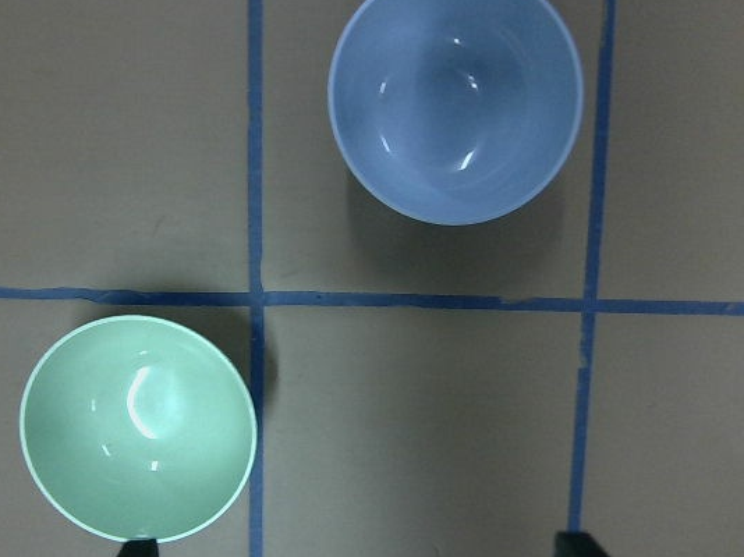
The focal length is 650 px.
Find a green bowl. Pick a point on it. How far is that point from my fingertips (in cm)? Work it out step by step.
Where the fingertips would meet: pixel (352, 550), depth ≈ 16.0 cm
Green bowl: pixel (138, 428), depth ≈ 47.6 cm
Forward = object depth − fingertip depth = 47.6 − 16.0 = 31.6 cm
Right of the fingertips ≈ -13.3 cm
Down from the fingertips ≈ 2.3 cm
Total distance = √(forward² + right² + down²) = √(31.6² + (-13.3)² + 2.3²) = 34.4 cm
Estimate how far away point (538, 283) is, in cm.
46.7
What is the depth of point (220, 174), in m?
0.457
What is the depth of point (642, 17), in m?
0.443
